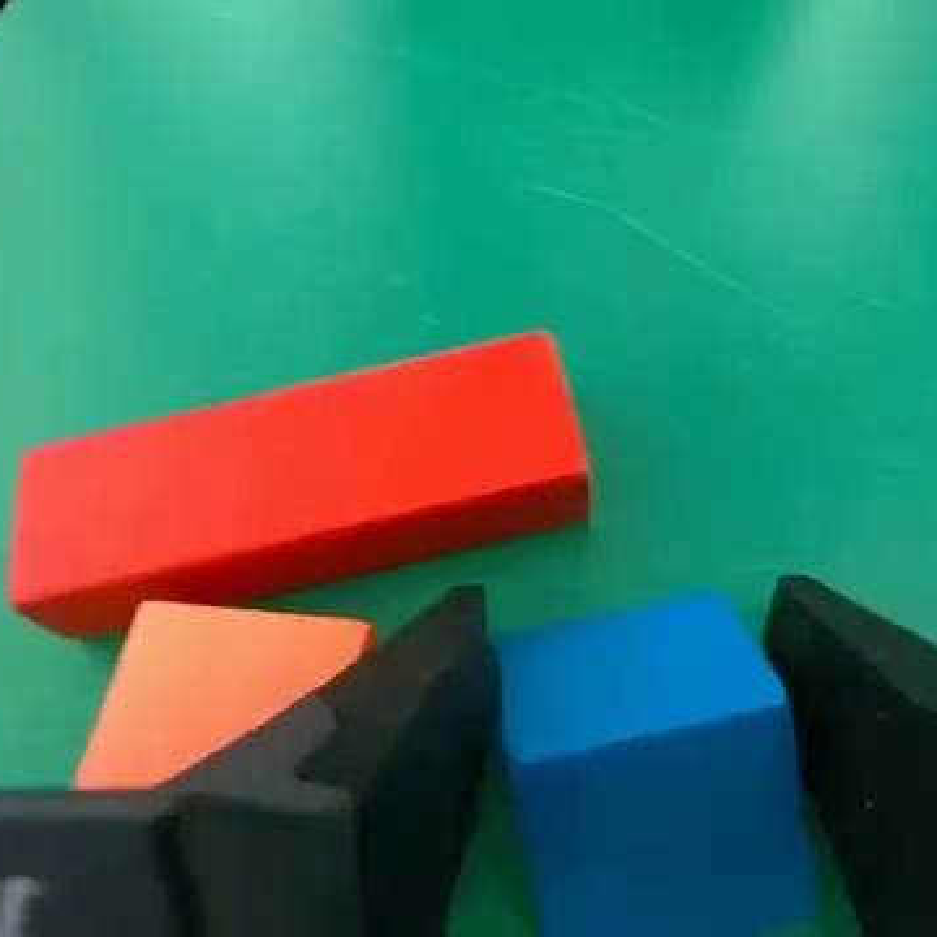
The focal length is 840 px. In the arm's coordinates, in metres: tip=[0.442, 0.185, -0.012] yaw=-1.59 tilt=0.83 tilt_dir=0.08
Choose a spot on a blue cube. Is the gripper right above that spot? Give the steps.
Blue cube: at (638, 735)
Where the gripper would land: (628, 617)
Error right in the picture: about 0.001 m
Error up in the picture: about -0.017 m
Picture right, in the arm's axes = (cos(yaw), sin(yaw)) = (cos(-1.59), sin(-1.59)) = (-0.019, -1.000)
Picture up, in the arm's axes = (-sin(yaw), cos(yaw)) = (1.000, -0.019)
Move = error right * picture right + error up * picture up = 0.001 * (-0.019, -1.000) + (-0.017) * (1.000, -0.019) = (-0.017, -0.001) m
New position = tip + move = (0.442, 0.185) + (-0.017, -0.001) = (0.425, 0.184) m
Length of the move = sqrt((-0.017)^2 + (-0.001)^2) = 0.017 m
Lined up (within 0.02 m)? 0.017 < 0.02, so yes
